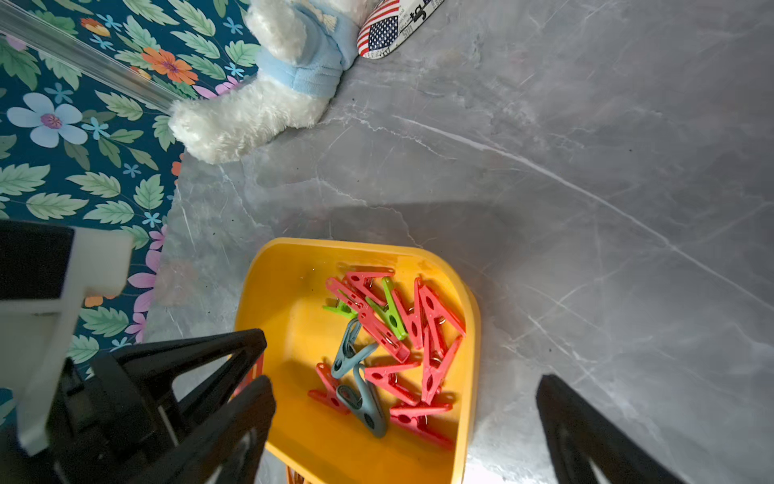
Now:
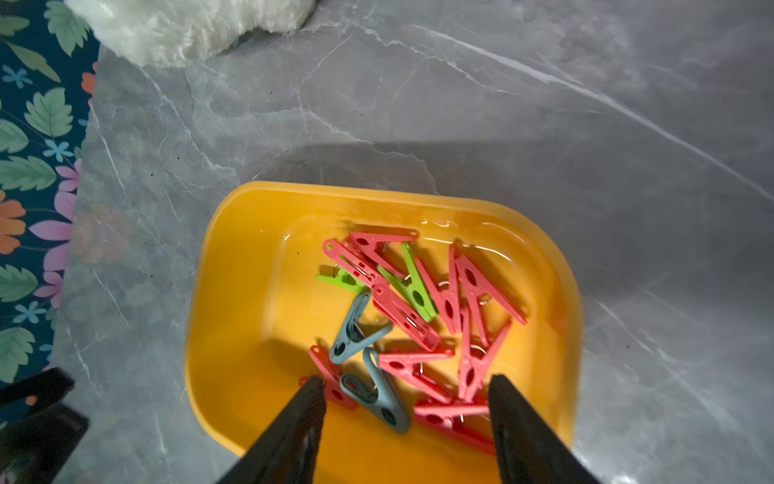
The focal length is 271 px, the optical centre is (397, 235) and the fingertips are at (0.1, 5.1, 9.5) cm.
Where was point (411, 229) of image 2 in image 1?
[389, 268]
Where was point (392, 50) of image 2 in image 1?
[379, 134]
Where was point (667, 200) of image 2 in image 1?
[570, 232]
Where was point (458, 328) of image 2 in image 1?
[421, 343]
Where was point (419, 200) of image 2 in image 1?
[386, 249]
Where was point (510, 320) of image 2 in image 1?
[460, 335]
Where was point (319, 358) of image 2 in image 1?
[323, 373]
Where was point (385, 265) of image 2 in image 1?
[371, 296]
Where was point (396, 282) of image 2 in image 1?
[378, 309]
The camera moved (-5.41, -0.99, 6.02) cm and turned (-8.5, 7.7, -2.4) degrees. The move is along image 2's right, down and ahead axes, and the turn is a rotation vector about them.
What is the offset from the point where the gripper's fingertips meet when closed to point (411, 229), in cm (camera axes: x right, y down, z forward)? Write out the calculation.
Match in image 1: (389, 268)
Lens distortion: small
Without the rotation = (389, 268) rotated by (8.5, -7.7, 2.4) degrees = (352, 227)
Shift in x = 352 - 411 = -59 px
Pixels from centre = 352 - 397 = -45 px
Depth = (focal length · move right - pixels from centre · move ahead) / shift = (271 · (-5.41) - (-45) · 6.02) / (-59) = (-1466.11 - (-270.9)) / (-59) = -1195.21 / (-59) = 20.3 cm
Right of the camera = (x - centre x) · depth / focal length = (411 - 397) · 20.3 / 271 = 1.0 cm
Down from the camera = (y - centre y) · depth / focal length = (229 - 235) · 20.3 / 271 = -0.4 cm
Offset = (right, down, depth) - fingertips = (1.0, -0.4, 20.3) - (0.1, 5.1, 9.5) = (0.9, -5.5, 10.8) cm
Is that point where the fingertips would close? no
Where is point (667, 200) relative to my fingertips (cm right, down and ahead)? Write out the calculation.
Match in image 1: (570, 232)
Lens distortion: small
Without the rotation = (570, 232) rotated by (8.5, -7.7, 2.4) degrees = (525, 199)
Shift in x = 525 - 667 = -142 px
Pixels from centre = 525 - 397 = 128 px
Depth = (focal length · move right - pixels from centre · move ahead) / shift = (271 · (-5.41) - 128 · 6.02) / (-142) = (-1466.11 - 770.56) / (-142) = -2236.67 / (-142) = 15.8 cm
Right of the camera = (x - centre x) · depth / focal length = (667 - 397) · 15.8 / 271 = 15.7 cm
Down from the camera = (y - centre y) · depth / focal length = (200 - 235) · 15.8 / 271 = -2.0 cm
Offset = (right, down, depth) - fingertips = (15.7, -2.0, 15.8) - (0.1, 5.1, 9.5) = (15.6, -7.1, 6.3) cm
Is that point where the fingertips would close? no
